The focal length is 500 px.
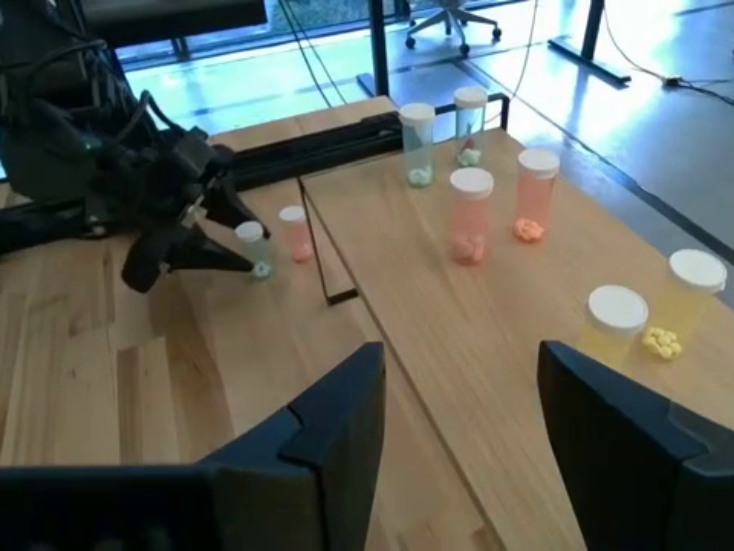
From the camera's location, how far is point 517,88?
113.40 inches

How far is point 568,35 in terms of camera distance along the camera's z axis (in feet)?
10.976

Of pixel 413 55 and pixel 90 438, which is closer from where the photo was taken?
pixel 90 438

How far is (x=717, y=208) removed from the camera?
1.919 m

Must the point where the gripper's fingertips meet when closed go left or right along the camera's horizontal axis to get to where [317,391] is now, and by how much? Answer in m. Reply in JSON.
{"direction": "left", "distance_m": 0.031}

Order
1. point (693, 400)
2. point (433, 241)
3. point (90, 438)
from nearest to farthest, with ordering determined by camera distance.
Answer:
point (693, 400) → point (433, 241) → point (90, 438)

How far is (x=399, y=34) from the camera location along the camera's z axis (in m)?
3.653

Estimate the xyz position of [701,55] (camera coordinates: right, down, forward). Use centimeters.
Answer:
(219.3, -144.7, 299.9)

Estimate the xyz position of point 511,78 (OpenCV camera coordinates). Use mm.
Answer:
(903, -1225, 2994)

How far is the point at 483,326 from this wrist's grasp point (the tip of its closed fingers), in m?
0.191

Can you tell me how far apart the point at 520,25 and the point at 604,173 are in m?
1.997

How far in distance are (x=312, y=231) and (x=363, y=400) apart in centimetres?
54.3

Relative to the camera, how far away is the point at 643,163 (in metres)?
2.209

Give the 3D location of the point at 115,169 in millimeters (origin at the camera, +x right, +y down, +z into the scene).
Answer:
(-213, -91, 447)

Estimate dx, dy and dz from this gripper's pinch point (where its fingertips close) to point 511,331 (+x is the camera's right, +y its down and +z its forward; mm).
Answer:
(63, 15, 180)

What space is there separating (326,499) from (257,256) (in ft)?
1.637

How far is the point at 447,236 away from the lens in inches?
14.07

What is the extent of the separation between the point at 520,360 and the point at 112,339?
0.416 metres

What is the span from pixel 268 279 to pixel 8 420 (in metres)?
0.254

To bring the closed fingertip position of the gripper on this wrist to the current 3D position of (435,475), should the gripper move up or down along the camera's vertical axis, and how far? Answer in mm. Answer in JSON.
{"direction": "down", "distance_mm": 135}

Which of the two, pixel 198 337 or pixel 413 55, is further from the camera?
pixel 413 55

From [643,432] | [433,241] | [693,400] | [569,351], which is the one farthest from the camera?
[433,241]

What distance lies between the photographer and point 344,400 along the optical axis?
7.7 cm

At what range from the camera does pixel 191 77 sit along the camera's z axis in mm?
3337

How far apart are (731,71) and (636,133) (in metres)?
1.097

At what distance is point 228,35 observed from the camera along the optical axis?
358.0 cm
